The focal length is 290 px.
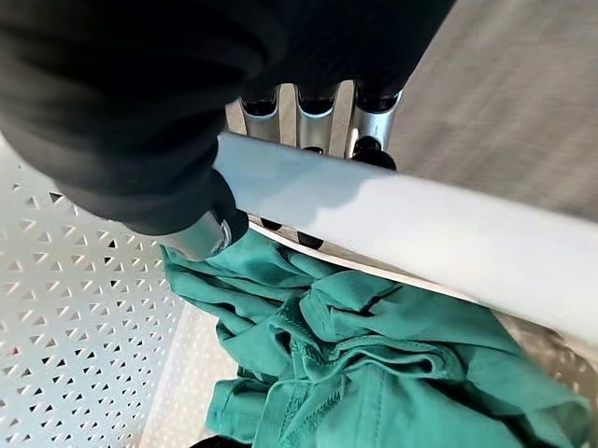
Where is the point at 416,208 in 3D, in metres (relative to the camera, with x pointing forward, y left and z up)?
(0.092, -0.041, 0.009)

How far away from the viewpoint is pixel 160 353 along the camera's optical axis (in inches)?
11.05

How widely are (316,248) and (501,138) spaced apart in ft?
2.23

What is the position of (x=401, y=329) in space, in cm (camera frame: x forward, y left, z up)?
(13.3, -5.3, -4.1)

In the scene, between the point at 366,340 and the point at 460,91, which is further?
the point at 460,91

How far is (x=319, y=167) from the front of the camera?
99mm

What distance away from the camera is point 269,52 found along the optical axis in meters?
0.06

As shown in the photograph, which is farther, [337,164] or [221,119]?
[337,164]

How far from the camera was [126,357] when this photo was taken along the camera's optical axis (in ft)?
0.83

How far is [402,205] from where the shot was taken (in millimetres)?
93

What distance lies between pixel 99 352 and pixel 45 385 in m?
0.04

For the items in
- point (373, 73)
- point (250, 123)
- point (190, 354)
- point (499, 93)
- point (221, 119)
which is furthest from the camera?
point (499, 93)

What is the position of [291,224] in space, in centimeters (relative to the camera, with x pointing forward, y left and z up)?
(11.0, -0.3, 0.5)

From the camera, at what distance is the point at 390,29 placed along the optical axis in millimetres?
68

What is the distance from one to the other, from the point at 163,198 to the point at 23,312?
0.17 meters

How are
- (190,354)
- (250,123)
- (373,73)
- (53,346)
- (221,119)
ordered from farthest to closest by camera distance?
(190,354) → (53,346) → (250,123) → (373,73) → (221,119)

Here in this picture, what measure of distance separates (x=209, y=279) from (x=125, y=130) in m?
0.14

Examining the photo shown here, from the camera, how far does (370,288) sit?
5.44 inches

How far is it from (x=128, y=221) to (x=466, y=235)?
0.09m

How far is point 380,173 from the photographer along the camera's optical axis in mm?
96

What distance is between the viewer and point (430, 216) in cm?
9.1

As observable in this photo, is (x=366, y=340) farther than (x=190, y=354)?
No
